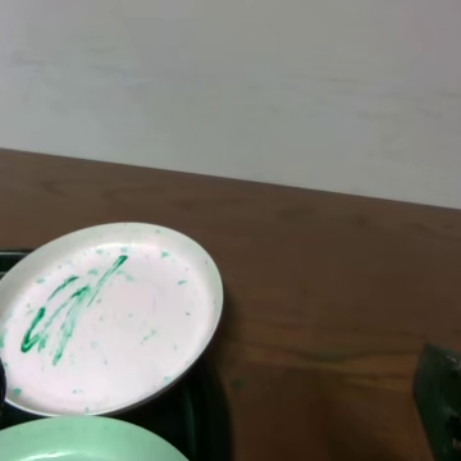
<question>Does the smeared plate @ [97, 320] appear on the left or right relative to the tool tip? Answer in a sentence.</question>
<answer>For the smeared plate @ [97, 320], it's left.</answer>
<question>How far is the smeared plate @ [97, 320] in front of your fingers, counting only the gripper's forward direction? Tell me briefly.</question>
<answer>Estimated 19.0 cm.</answer>
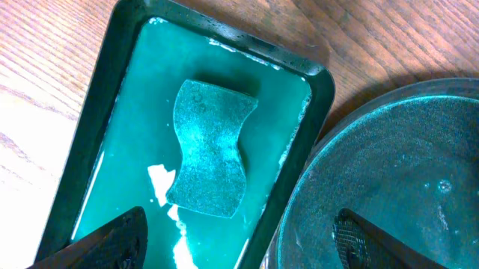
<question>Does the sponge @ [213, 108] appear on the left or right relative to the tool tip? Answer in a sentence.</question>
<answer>For the sponge @ [213, 108], it's left.</answer>
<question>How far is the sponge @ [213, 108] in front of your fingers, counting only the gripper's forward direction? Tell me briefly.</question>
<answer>Estimated 12.9 cm.</answer>
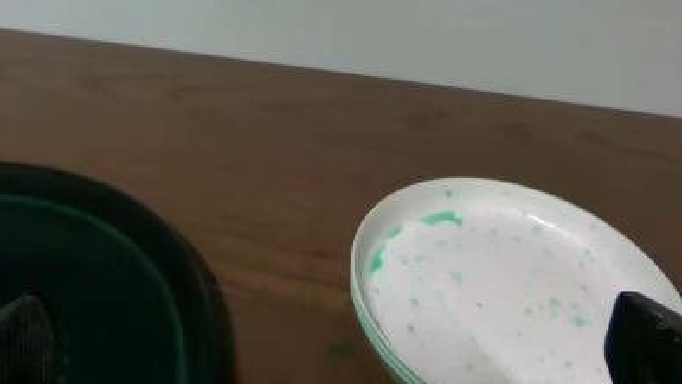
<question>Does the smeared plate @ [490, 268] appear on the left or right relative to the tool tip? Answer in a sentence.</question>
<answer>For the smeared plate @ [490, 268], it's right.</answer>
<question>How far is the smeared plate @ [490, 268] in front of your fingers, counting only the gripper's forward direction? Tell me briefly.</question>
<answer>Estimated 21.0 cm.</answer>
